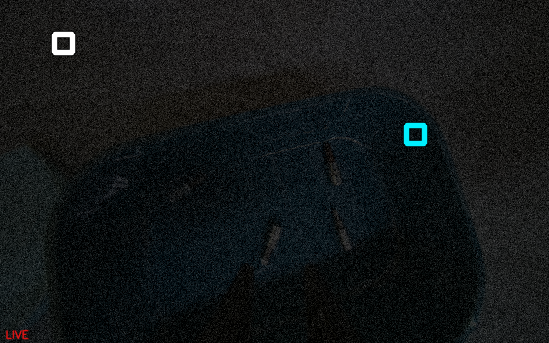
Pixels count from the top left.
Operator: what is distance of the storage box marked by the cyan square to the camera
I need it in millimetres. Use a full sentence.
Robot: The range from the camera to the storage box marked by the cyan square is 144 millimeters.
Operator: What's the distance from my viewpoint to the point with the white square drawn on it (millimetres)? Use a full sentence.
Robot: From the lens, the point with the white square drawn on it is about 175 millimeters away.
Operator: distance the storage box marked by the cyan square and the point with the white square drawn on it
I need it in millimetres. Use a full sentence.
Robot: The real-world distance between the storage box marked by the cyan square and the point with the white square drawn on it is approximately 313 millimeters.
